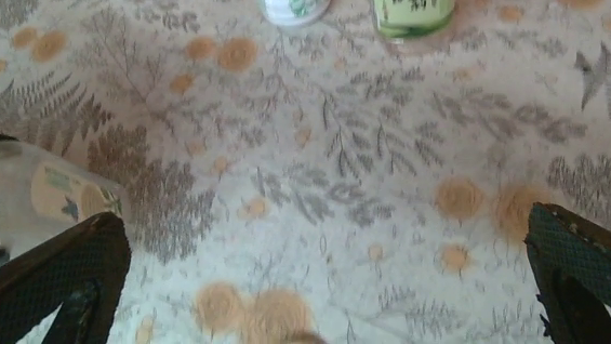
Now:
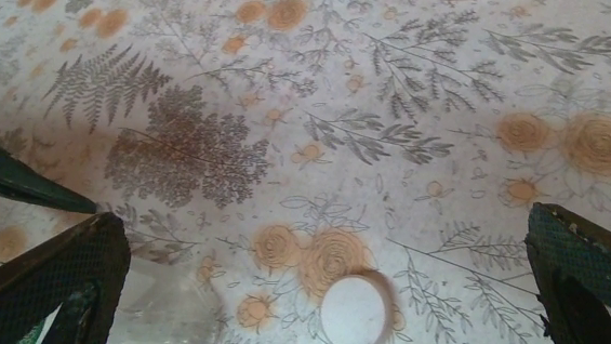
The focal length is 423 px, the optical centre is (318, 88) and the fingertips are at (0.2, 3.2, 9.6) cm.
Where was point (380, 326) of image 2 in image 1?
out of view
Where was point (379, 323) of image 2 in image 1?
out of view
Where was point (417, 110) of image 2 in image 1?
[363, 170]
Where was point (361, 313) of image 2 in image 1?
out of view
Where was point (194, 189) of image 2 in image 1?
[135, 242]
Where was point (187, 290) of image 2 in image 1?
out of view
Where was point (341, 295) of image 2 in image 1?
out of view
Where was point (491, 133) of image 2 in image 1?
[430, 198]
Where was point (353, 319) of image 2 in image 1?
out of view
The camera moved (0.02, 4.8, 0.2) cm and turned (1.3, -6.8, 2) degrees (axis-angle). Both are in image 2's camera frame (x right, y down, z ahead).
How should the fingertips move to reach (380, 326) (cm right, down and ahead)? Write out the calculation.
In image 1: out of view, so can't triangulate
Depth ~ 22.0 cm
Right of the camera = (x - centre x) * depth / focal length = (380 - 318) * 22.0 / 423 = 3.2 cm
Down from the camera = (y - centre y) * depth / focal length = (326 - 88) * 22.0 / 423 = 12.4 cm
Offset = (right, down, depth) - fingertips = (3.2, 12.4, 22.0) - (0.2, 3.2, 9.6) = (3.0, 9.2, 12.4) cm
Between the fingers? no
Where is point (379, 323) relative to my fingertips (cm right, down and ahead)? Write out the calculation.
In image 1: out of view, so can't triangulate
Depth ~ 22.1 cm
Right of the camera = (x - centre x) * depth / focal length = (379 - 318) * 22.1 / 423 = 3.2 cm
Down from the camera = (y - centre y) * depth / focal length = (323 - 88) * 22.1 / 423 = 12.3 cm
Offset = (right, down, depth) - fingertips = (3.2, 12.3, 22.1) - (0.2, 3.2, 9.6) = (3.0, 9.1, 12.5) cm
Between the fingers? no
